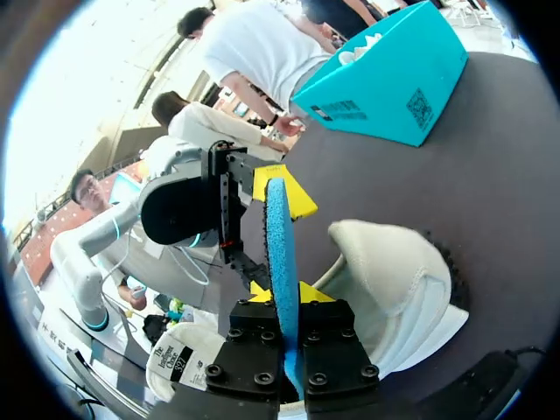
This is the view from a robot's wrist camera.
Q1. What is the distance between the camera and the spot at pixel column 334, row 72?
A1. About 17.8 cm from the camera.

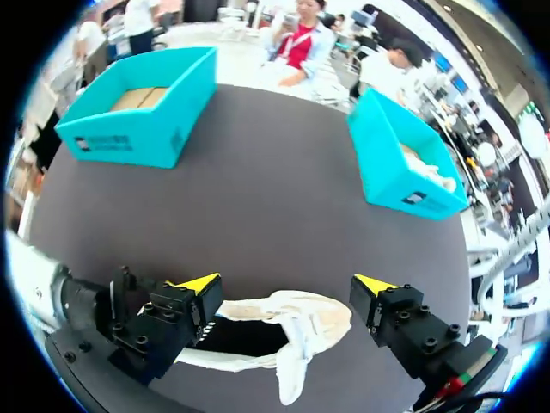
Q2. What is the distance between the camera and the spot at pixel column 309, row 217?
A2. About 33.1 cm from the camera.

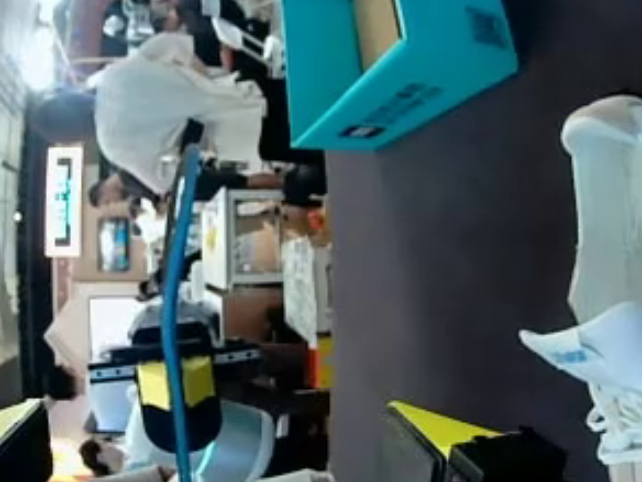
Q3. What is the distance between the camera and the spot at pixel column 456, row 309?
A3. About 55.8 cm from the camera.

